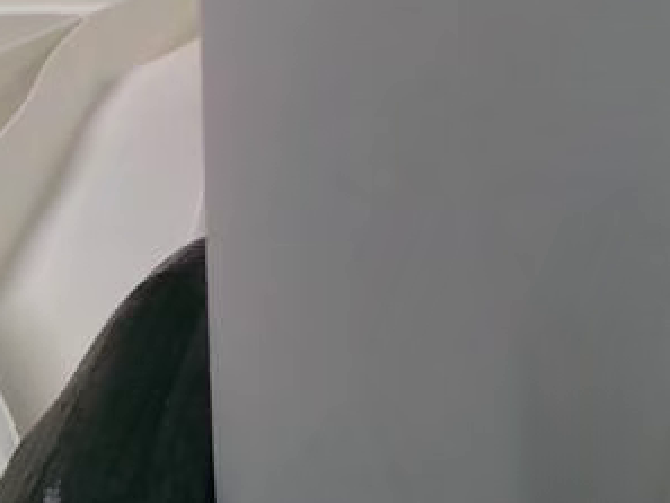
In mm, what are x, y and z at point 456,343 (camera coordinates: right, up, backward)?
(7, -5, -54)

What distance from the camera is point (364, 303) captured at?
54mm

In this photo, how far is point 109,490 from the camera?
5.8 cm

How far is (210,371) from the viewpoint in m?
0.062

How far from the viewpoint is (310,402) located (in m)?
0.056

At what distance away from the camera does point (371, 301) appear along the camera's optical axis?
2.11 inches

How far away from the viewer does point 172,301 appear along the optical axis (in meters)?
0.070

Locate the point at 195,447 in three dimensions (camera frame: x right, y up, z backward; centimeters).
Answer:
(-0.9, -1.3, -6.0)

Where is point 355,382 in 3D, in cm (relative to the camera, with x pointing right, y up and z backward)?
(0.1, -0.8, -5.5)

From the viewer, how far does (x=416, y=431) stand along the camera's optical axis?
0.055 metres

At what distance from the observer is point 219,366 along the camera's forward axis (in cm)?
6.0

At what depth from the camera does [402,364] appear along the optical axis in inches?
2.14
